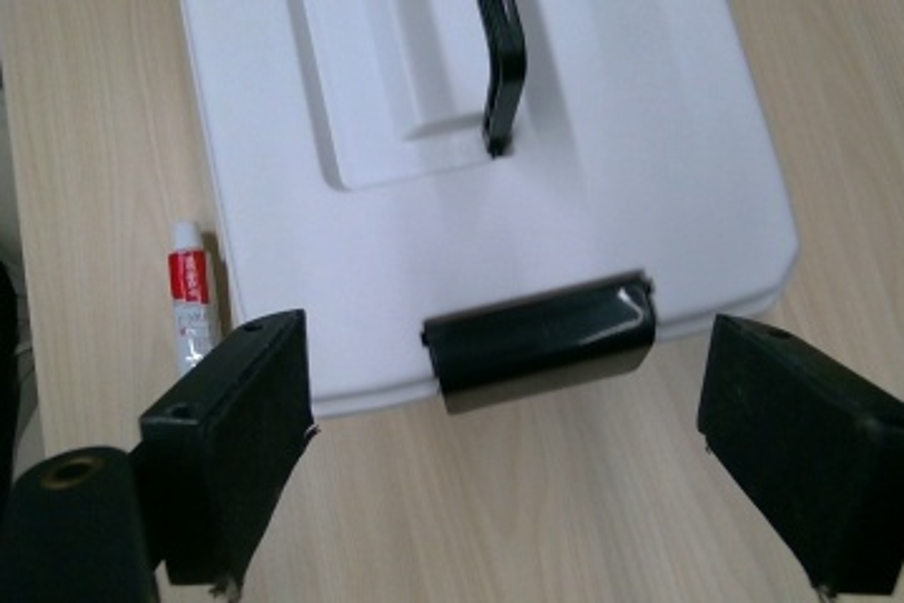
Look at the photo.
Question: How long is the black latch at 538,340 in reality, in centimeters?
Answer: Roughly 6.7 centimeters

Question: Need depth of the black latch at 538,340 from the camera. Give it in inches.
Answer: Roughly 6.4 inches

